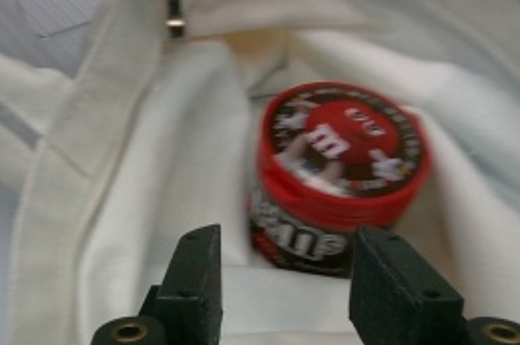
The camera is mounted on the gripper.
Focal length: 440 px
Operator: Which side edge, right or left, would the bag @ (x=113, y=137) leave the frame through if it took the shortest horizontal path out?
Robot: left
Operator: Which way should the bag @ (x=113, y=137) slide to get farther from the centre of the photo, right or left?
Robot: left
